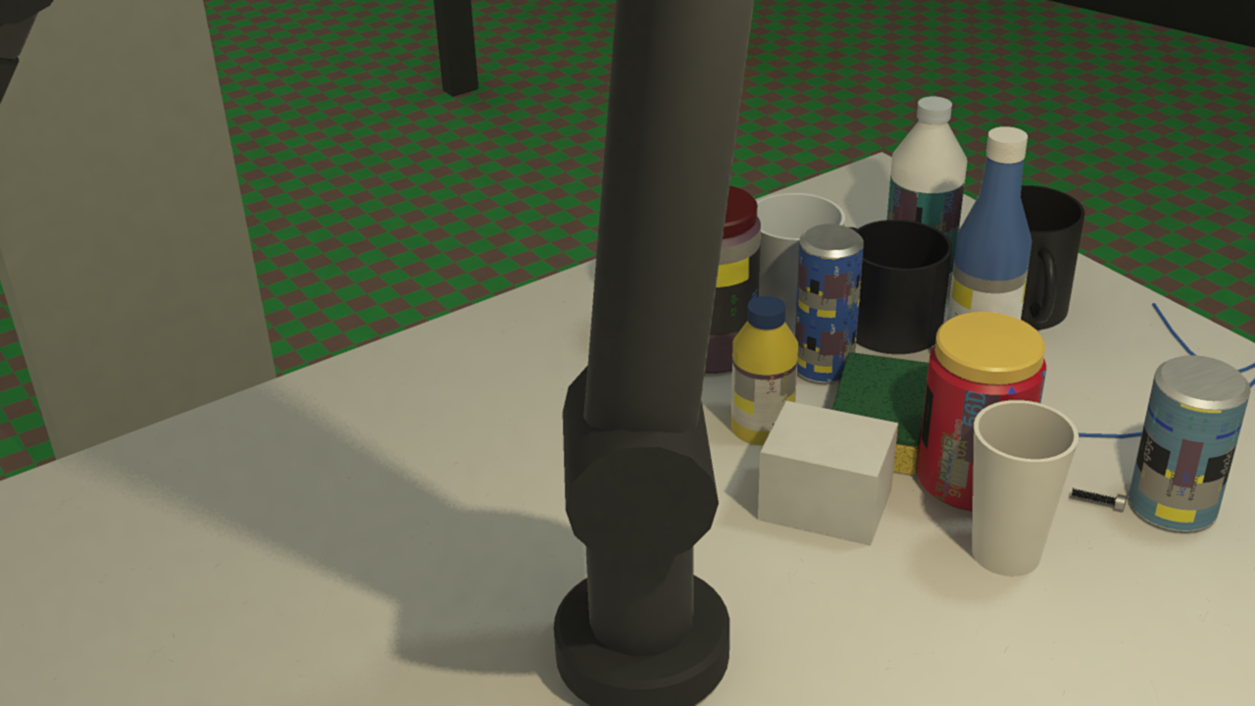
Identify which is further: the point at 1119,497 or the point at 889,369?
the point at 889,369

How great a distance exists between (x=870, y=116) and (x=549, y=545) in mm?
2354

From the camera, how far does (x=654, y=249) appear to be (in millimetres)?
795

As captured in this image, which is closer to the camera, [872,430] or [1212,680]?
[1212,680]

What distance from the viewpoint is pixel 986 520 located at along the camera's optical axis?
41.39 inches

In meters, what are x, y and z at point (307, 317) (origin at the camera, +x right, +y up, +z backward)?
(-0.579, 0.065, -2.649)

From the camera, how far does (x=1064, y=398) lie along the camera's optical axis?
1.25 m

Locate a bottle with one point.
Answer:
(762, 370)

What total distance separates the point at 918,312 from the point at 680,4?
0.63 metres

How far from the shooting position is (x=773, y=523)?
1.13m

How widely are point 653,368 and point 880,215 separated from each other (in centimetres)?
74.5

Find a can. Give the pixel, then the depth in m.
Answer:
(828, 300), 1.225 m

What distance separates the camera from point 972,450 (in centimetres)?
109.5

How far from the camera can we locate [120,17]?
6.366 ft

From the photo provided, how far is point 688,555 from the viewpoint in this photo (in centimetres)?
94.4

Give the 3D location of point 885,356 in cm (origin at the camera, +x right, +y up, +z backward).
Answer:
(23.1, -0.3, -131.1)

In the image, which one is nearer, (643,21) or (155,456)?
(643,21)

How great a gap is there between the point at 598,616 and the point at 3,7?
510mm

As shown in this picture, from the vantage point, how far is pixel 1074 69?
11.386 ft
